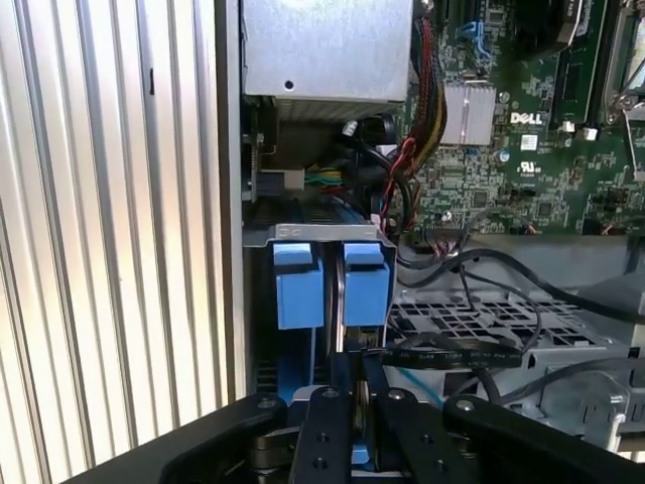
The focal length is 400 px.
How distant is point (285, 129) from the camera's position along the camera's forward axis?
29.3cm

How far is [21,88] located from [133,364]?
0.224m

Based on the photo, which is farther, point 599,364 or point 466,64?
point 466,64

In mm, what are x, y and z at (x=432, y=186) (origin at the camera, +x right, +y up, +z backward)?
(87, 48, -315)

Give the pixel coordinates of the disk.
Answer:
(366, 283)

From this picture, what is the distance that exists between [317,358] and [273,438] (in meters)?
0.136

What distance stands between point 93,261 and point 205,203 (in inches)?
3.90

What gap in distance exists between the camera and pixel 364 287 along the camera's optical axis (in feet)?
0.590

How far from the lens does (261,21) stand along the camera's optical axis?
14.1 centimetres

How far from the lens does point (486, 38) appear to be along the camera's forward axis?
0.290 metres

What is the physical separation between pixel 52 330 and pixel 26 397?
6.5cm

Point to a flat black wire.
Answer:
(442, 353)

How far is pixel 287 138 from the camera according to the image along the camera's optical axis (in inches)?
11.58

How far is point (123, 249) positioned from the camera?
0.313 meters

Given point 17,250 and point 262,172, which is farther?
point 17,250

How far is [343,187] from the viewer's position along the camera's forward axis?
0.836 feet

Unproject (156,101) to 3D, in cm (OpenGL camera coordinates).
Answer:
(-12.2, 10.7, -29.2)

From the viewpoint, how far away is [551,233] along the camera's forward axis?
339 mm

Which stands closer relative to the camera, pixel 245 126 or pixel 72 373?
pixel 245 126
